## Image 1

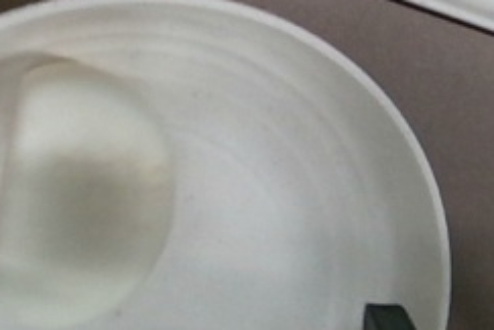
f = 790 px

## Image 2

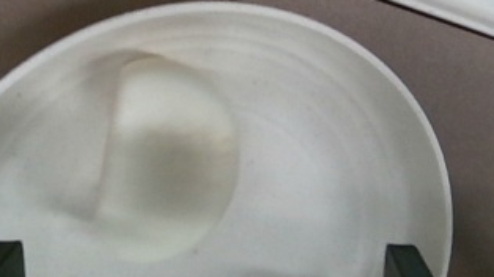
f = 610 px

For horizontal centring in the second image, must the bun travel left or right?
right
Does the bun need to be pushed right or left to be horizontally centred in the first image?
right
